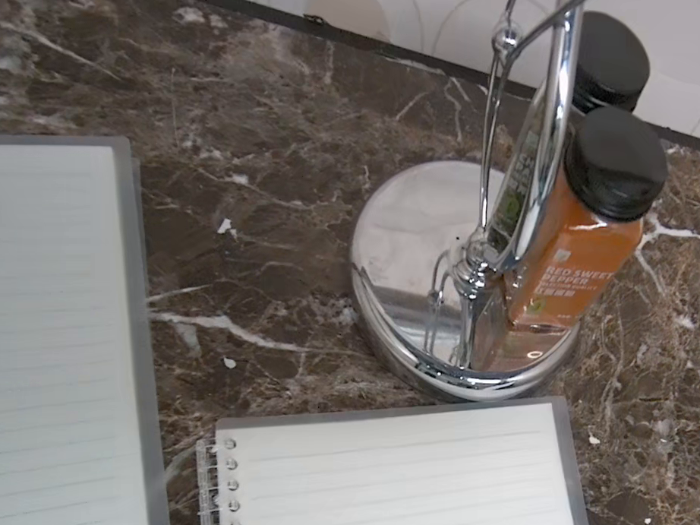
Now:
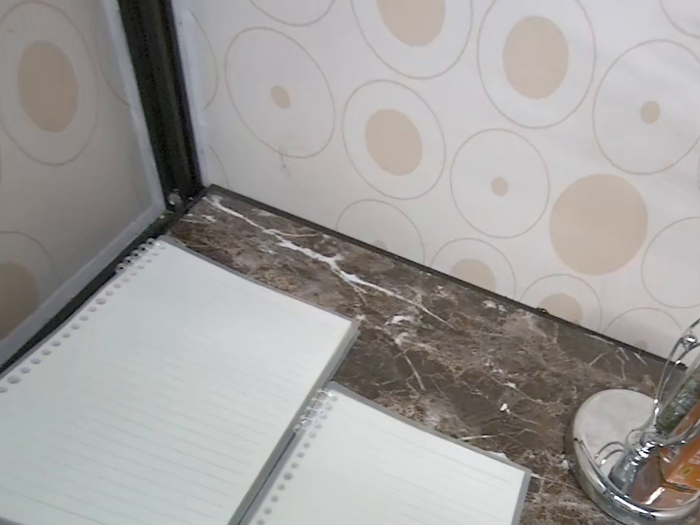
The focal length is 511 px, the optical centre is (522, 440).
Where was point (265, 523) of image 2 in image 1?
out of view
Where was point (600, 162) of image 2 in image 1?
out of view
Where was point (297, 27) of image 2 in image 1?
out of view
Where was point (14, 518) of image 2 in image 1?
out of view
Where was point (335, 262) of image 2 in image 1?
out of view
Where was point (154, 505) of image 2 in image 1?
out of view
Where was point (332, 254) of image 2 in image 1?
out of view
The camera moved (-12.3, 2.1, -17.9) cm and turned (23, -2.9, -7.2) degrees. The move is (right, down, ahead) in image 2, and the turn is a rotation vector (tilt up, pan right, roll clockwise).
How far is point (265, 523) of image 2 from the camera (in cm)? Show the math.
In image 1: out of view, so can't triangulate
Depth by eye: about 35.4 cm
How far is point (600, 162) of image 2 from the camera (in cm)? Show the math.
In image 1: out of view, so can't triangulate
Depth by eye: about 50.5 cm
